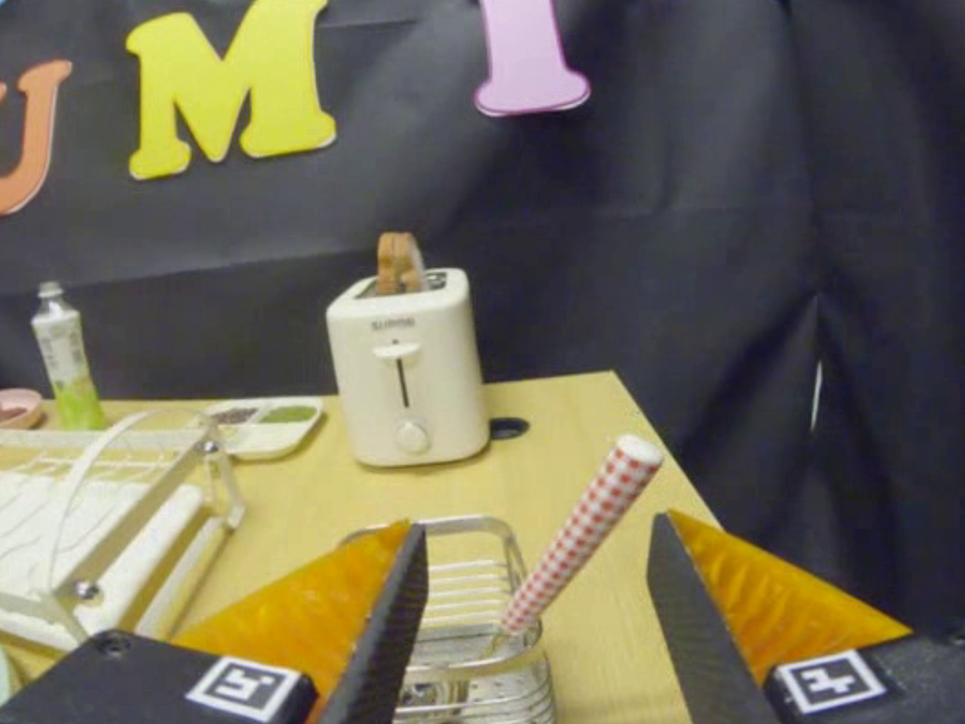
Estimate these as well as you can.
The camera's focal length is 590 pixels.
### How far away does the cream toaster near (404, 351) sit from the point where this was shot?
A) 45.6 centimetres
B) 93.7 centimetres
A

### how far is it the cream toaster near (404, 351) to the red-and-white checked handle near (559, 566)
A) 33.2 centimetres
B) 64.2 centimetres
A

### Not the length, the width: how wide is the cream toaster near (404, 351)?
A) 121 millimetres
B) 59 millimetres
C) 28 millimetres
A

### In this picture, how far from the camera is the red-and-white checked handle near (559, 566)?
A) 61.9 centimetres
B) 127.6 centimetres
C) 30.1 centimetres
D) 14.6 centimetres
D

